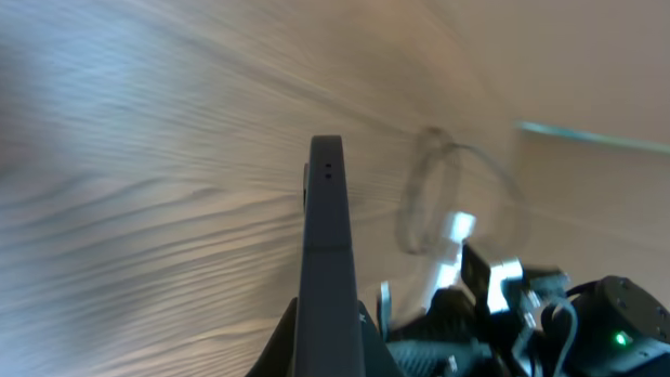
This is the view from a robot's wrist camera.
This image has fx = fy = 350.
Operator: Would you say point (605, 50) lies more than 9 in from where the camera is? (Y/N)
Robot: Y
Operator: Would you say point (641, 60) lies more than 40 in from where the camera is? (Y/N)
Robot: N
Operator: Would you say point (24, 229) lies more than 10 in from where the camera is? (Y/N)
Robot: N
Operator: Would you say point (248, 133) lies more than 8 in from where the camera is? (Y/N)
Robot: Y
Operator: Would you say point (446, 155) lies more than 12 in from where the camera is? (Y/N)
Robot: Y
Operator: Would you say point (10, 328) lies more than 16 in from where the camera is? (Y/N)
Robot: N
